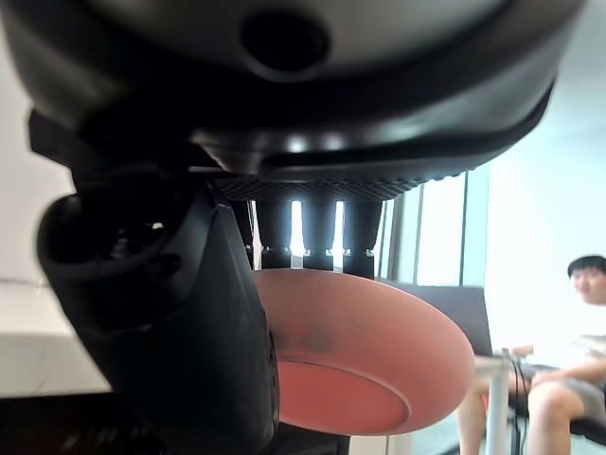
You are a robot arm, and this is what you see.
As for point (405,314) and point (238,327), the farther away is point (405,314).
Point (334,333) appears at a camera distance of 111 millimetres.
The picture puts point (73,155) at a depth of 53 millimetres.
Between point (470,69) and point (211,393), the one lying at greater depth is point (211,393).
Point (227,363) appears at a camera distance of 67 millimetres.
